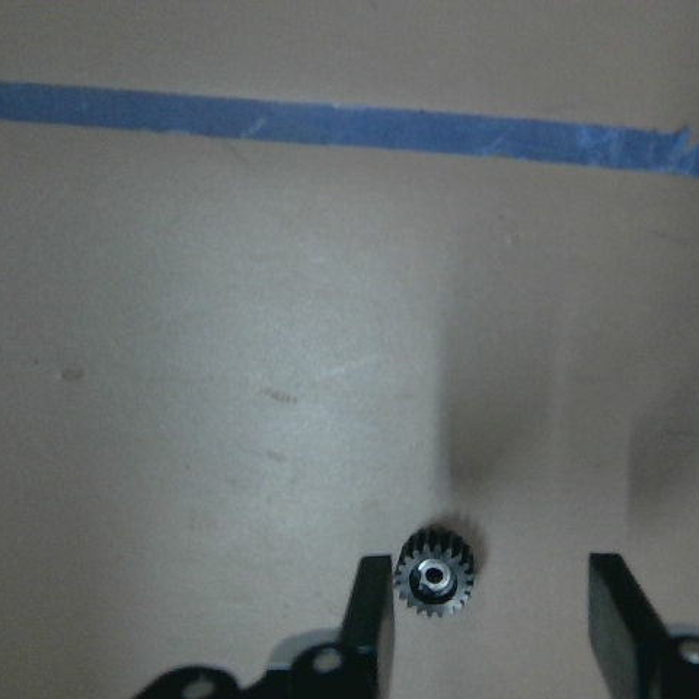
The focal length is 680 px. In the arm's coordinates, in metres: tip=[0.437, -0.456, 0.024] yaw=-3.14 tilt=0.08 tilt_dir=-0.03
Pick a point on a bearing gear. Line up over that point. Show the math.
Bearing gear: pixel (434, 571)
Where the gripper would land: (490, 540)
Error right in the image ≈ -0.015 m
Error up in the image ≈ -0.006 m
Image right, in the arm's axes = (cos(yaw), sin(yaw)) = (cos(-3.14), sin(-3.14)) = (-1.000, -0.002)
Image up, in the arm's axes = (-sin(yaw), cos(yaw)) = (0.002, -1.000)
Move = error right × image right + error up × image up = -0.015 × (-1.000, -0.002) + (-0.006) × (0.002, -1.000) = (0.015, 0.006) m
New position = tip + move = (0.437, -0.456) + (0.015, 0.006) = (0.452, -0.450) m
Distance to move = √(0.015² + 0.006²) = 0.016 m
Already lined up (within 0.02 m)? 0.016 < 0.02, so yes
